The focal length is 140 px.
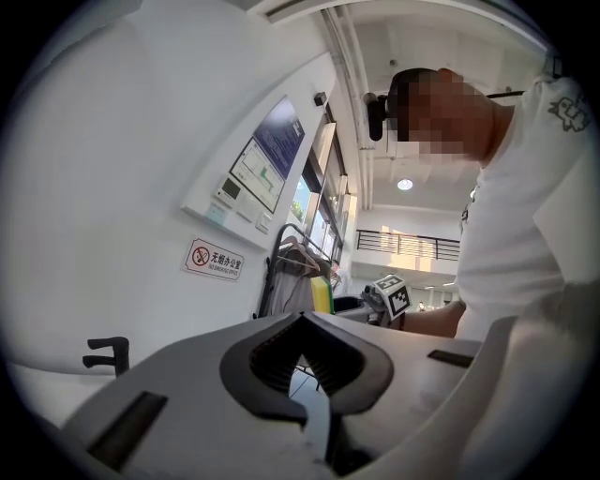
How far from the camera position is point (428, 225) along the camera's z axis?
4.20 metres

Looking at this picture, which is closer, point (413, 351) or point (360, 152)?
point (413, 351)

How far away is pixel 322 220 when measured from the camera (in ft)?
8.40

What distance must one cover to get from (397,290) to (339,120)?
3.86m

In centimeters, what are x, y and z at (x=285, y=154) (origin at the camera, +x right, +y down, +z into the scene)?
(-8.5, -49.0, 72.8)

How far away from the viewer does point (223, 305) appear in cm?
52.3

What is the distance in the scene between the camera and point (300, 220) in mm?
1830

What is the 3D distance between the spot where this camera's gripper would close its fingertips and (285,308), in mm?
838

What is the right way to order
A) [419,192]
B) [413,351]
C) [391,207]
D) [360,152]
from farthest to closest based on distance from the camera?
1. [391,207]
2. [419,192]
3. [360,152]
4. [413,351]

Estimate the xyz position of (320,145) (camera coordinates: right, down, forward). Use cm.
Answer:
(37.4, -180.2, 238.3)

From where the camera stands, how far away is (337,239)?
3597 millimetres

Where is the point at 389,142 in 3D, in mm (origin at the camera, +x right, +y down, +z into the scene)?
(2618, -2898, 3256)

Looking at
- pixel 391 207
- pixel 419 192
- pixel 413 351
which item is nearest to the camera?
pixel 413 351

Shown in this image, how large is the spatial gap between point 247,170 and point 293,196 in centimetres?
39.1

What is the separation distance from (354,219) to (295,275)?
4123 millimetres

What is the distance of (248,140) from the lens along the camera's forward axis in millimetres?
496

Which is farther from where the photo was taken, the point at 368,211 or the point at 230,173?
the point at 368,211

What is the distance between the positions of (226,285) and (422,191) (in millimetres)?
6192

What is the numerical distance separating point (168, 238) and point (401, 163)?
564.3 centimetres

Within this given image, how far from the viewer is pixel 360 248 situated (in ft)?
16.48

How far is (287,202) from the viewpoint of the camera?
2.662 feet

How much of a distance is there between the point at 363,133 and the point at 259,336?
4369 mm

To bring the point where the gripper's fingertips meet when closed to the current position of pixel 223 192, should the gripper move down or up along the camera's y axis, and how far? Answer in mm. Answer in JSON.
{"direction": "up", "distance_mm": 216}

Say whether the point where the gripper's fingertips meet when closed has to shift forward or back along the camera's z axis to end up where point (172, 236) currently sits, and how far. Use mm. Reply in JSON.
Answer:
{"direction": "forward", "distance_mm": 236}

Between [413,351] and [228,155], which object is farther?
[228,155]

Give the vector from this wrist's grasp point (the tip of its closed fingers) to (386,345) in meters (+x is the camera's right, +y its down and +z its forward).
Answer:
(0.035, -0.001, -0.056)

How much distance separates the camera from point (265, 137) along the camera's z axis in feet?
1.88
